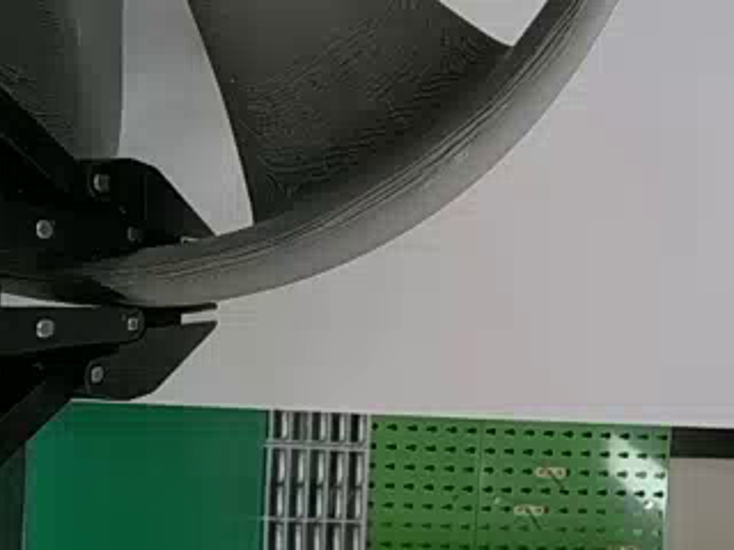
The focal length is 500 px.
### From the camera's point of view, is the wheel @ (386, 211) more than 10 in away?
no

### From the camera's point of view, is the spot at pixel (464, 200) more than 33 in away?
no

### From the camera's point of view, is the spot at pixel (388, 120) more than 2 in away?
yes

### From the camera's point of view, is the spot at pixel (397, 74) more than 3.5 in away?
yes

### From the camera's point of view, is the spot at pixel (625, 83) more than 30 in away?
no

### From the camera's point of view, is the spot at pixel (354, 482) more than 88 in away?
no

